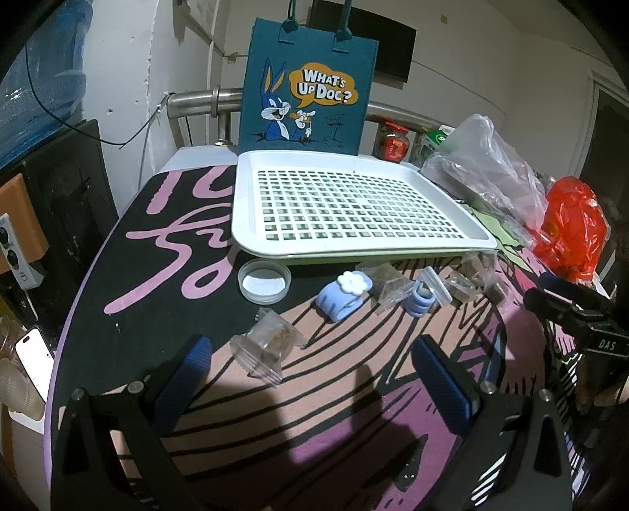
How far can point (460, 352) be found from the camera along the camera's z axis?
163 millimetres

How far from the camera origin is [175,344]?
0.450 ft

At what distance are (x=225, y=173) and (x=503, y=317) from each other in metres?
0.420

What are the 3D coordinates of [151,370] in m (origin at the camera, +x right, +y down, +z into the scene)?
(-0.102, 0.067, 0.119)

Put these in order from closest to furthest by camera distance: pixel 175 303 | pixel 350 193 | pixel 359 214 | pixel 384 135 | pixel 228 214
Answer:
pixel 175 303, pixel 228 214, pixel 359 214, pixel 350 193, pixel 384 135

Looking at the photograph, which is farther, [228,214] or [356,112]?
[356,112]

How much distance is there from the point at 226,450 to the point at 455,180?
0.563 metres

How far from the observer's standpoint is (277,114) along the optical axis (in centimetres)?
40.5

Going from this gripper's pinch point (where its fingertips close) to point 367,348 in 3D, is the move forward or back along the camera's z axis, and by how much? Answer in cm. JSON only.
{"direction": "forward", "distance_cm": 2.9}

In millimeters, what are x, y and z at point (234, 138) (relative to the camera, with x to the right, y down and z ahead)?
(-181, -297, 489)

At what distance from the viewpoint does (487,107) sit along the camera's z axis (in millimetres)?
1466

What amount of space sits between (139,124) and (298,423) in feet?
1.634

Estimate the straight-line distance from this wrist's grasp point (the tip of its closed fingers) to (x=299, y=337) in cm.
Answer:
2.4

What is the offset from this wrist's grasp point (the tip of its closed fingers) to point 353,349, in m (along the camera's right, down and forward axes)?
(0.029, 0.023, 0.028)

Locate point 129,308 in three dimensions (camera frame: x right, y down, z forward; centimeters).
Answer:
(-14.1, 3.4, 14.7)

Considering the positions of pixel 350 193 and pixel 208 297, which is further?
pixel 350 193

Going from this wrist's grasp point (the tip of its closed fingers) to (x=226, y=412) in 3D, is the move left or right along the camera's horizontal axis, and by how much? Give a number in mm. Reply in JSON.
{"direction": "left", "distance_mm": 48}

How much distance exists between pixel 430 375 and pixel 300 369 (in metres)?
0.084

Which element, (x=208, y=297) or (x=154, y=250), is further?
(x=154, y=250)

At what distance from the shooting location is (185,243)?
213 mm

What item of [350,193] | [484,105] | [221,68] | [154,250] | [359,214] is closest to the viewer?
[154,250]

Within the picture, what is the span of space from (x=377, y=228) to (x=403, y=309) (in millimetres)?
105

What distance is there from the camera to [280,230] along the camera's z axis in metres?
0.230

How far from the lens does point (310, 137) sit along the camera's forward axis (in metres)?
0.448

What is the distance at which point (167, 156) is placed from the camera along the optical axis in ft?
1.428

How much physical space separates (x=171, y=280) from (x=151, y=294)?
0.021 meters

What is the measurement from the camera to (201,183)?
0.313 m
